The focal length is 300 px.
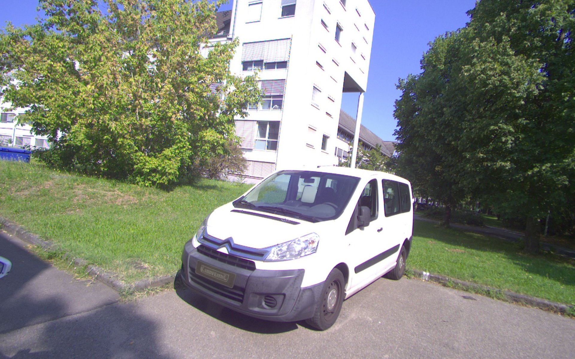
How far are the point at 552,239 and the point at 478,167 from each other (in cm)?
1685

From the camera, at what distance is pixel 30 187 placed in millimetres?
7932

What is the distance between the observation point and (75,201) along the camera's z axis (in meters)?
7.74

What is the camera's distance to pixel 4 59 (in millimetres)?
9281

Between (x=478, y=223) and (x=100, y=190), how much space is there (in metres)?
25.7

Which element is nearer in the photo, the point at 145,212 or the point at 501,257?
the point at 145,212

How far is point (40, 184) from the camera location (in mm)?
8169

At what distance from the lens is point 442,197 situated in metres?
16.2

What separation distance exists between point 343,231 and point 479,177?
9.00 m

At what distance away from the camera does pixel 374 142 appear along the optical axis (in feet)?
243

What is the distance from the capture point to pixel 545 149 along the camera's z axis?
29.3 ft

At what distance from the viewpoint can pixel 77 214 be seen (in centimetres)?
671

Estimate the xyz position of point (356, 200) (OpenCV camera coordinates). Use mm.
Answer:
(830, 153, 3634)

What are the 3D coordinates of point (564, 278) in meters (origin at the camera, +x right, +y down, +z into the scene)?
(6.29, 2.01, 6.75)

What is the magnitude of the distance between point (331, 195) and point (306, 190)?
511 millimetres

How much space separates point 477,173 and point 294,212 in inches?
377

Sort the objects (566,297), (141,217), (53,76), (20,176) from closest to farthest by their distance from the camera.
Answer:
(566,297) → (141,217) → (20,176) → (53,76)

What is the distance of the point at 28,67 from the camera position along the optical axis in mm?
9591

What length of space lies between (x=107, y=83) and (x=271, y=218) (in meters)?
7.14

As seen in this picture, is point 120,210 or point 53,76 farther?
point 53,76

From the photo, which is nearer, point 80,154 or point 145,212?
point 145,212

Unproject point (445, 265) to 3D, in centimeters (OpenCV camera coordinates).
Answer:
(335, 161, 631)

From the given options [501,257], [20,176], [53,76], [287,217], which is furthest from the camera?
[53,76]
